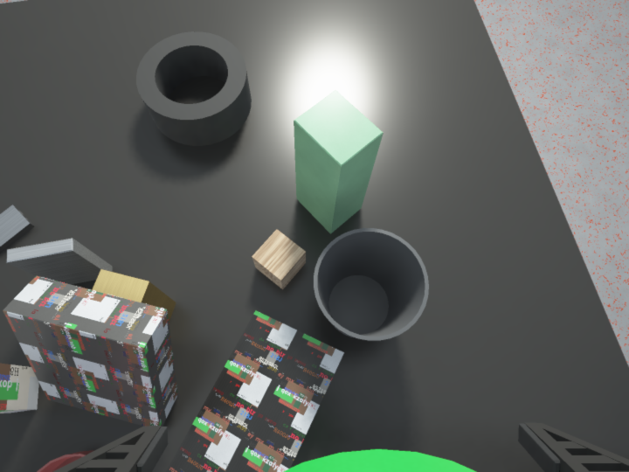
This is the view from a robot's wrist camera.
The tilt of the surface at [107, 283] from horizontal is 0°.
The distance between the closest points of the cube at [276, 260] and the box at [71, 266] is 0.140 m.
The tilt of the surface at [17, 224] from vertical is 90°.
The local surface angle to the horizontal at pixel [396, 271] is 81°.
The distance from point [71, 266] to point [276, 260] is 0.179 m.
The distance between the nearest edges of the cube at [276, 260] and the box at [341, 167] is 0.040 m.
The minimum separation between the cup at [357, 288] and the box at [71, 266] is 0.197 m.
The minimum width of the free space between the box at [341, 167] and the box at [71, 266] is 0.196 m.
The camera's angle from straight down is 21°.
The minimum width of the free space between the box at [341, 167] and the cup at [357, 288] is 0.032 m.
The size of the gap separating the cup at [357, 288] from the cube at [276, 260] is 0.029 m.
